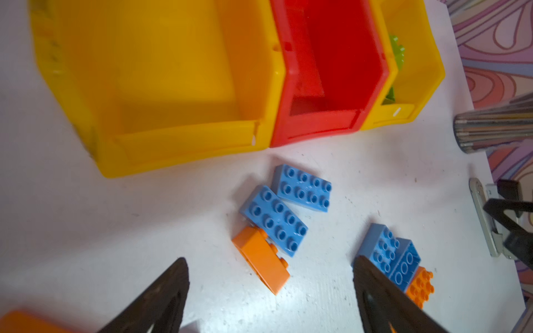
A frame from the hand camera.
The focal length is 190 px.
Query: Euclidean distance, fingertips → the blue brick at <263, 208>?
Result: Around 76 mm, I'd say.
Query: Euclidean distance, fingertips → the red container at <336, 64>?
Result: Around 224 mm, I'd say.
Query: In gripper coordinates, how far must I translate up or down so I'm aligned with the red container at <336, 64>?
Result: You'd move 86 mm up.
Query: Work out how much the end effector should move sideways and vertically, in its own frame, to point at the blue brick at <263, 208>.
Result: It's 3 mm left and 24 mm down.
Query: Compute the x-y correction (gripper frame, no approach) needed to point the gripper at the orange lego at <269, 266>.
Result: You'd move 1 mm right and 52 mm down.
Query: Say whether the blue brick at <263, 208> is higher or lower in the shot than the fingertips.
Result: The blue brick at <263, 208> is higher in the shot.
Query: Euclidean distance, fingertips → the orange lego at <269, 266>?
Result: Around 65 mm, I'd say.
